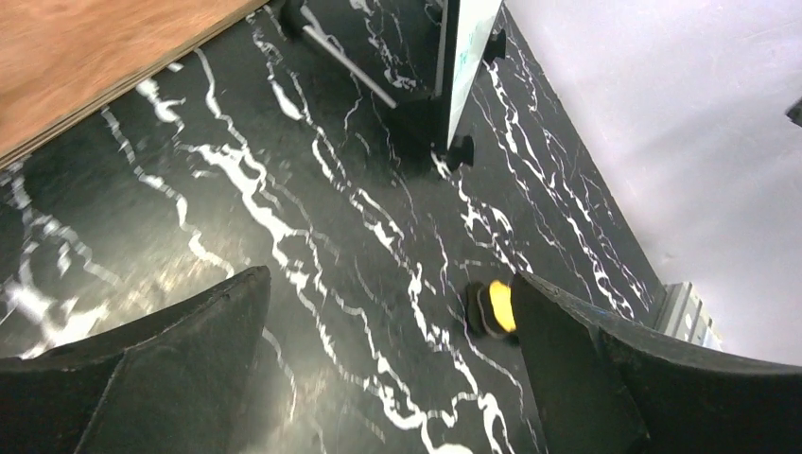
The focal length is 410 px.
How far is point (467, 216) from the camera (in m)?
0.320
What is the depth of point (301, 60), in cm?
26.7
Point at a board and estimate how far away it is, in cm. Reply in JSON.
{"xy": [81, 46], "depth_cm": 17.9}
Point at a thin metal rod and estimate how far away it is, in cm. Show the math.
Pixel: (310, 30)
Edges: (304, 26), (395, 106)
Apparent size = √((395 - 304)² + (106 - 26)²) = 121 px
True size ≈ 8.2 cm
Depth = focal length · true size / apparent size = 410 · 8.2 / 121 = 27.8 cm
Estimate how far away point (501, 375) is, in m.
0.290
